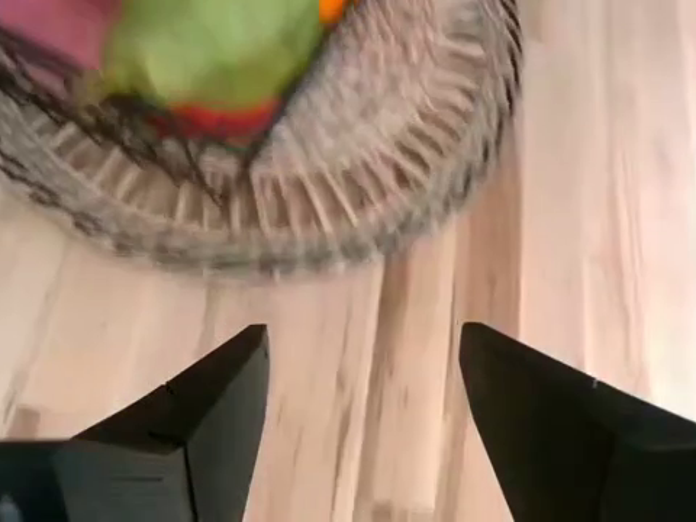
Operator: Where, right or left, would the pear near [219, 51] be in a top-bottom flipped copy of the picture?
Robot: left
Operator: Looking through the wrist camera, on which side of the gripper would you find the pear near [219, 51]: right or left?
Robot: left
